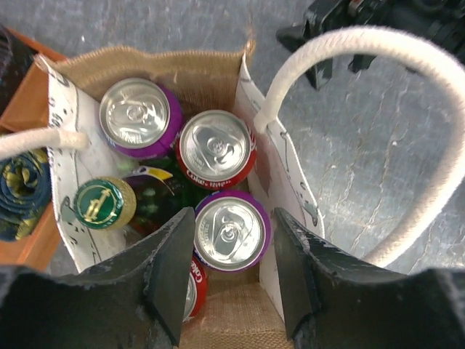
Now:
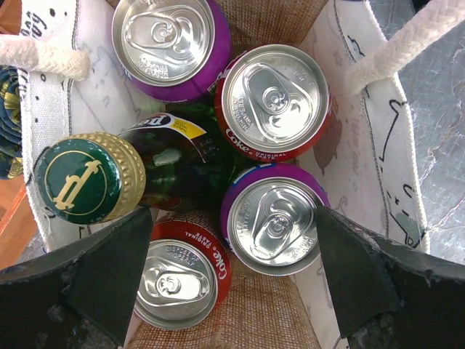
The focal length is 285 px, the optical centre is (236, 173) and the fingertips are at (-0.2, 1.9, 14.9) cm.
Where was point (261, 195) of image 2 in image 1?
[214, 212]
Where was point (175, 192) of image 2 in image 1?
[155, 217]
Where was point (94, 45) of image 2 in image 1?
[88, 127]
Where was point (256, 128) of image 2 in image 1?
[206, 166]
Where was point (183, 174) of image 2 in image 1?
[160, 204]
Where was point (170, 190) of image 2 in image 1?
[151, 216]
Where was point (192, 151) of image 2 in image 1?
[164, 188]
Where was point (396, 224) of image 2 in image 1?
[306, 212]
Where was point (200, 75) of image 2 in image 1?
[163, 137]
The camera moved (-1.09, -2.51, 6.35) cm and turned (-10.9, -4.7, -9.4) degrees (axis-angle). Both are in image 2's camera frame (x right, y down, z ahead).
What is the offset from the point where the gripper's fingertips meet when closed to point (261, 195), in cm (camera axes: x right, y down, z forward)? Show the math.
Match in image 1: (214, 212)
Lens distortion: small
Without the rotation = (214, 212) rotated by (10.9, 4.7, 9.4) degrees = (236, 156)
Parallax in y = 156 - 195 = -39 px
Pixels from centre = 156 - 173 = -17 px
Depth = (focal length * move down - pixels from centre * move ahead) / parallax = (285 * (-2.51) - (-17) * 6.35) / (-39) = (-715.35 - (-107.95)) / (-39) = -607.4 / (-39) = 15.6 cm
Right of the camera = (x - centre x) * depth / focal length = (261 - 236) * 15.6 / 285 = 1.4 cm
Down from the camera = (y - centre y) * depth / focal length = (195 - 173) * 15.6 / 285 = 1.2 cm
From the fingertips = (right, down, depth) - fingertips = (1.4, 1.2, 15.6) - (-0.2, 1.9, 14.9) = (1.6, -0.7, 0.7) cm
Would closing now pinch that exact spot? maybe
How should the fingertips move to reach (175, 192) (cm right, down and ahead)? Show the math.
Match in image 1: (155, 217)
Lens distortion: small
Without the rotation = (155, 217) rotated by (10.9, 4.7, 9.4) degrees = (179, 151)
Parallax in y = 151 - 192 = -41 px
Pixels from centre = 151 - 173 = -22 px
Depth = (focal length * move down - pixels from centre * move ahead) / parallax = (285 * (-2.51) - (-22) * 6.35) / (-41) = (-715.35 - (-139.7)) / (-41) = -575.65 / (-41) = 14.0 cm
Right of the camera = (x - centre x) * depth / focal length = (175 - 236) * 14.0 / 285 = -3.0 cm
Down from the camera = (y - centre y) * depth / focal length = (192 - 173) * 14.0 / 285 = 0.9 cm
From the fingertips = (right, down, depth) - fingertips = (-3.0, 0.9, 14.0) - (-0.2, 1.9, 14.9) = (-2.8, -1.0, -0.9) cm
Would closing now pinch that exact spot? maybe
